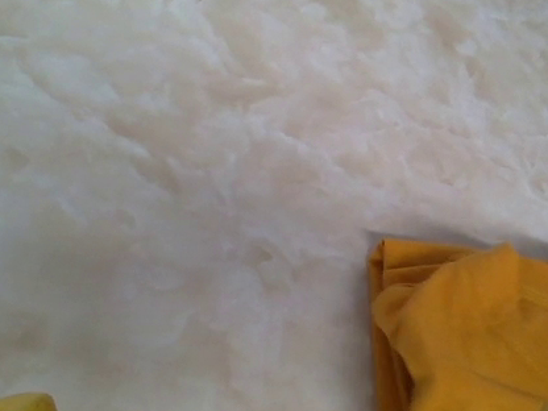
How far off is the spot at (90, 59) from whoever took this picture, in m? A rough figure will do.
~0.27 m
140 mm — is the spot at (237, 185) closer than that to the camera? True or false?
false
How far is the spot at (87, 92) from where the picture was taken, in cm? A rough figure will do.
~27 cm
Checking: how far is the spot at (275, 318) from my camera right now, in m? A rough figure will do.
~0.25 m
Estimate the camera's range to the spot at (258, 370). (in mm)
~235 mm
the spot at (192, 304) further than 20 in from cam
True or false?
false
